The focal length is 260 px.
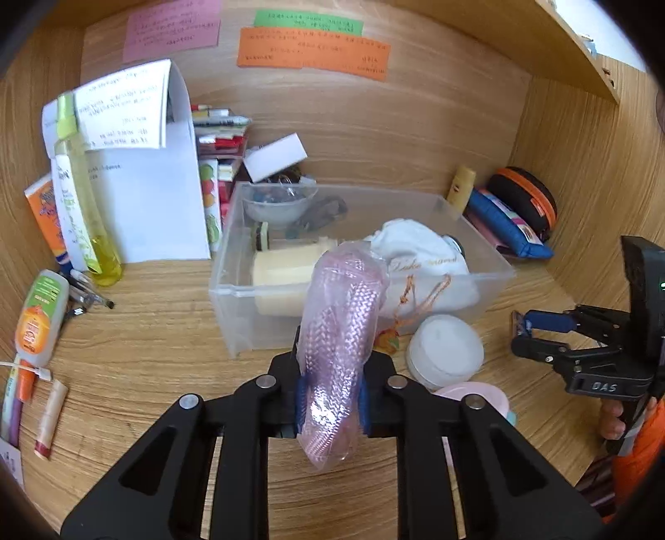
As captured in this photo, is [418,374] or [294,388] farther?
[418,374]

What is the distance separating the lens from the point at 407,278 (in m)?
0.170

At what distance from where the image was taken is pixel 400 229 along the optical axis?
0.229 m

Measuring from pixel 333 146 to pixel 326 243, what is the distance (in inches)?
8.94

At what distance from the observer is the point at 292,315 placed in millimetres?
168

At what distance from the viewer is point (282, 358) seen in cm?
9.4

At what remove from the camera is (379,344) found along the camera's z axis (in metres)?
0.202

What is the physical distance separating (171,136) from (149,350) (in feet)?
0.626

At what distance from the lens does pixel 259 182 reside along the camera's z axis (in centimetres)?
28.6

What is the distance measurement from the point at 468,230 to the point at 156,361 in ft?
1.116

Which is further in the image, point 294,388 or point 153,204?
point 153,204

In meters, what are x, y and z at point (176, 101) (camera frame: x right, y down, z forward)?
(-0.131, -0.140, 0.149)

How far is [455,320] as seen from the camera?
0.207m

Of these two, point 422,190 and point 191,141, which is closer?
point 191,141

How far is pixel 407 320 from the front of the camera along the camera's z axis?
0.210 metres

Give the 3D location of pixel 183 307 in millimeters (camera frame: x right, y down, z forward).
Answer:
(-144, 36, 214)

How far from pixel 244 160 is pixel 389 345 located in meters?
0.252
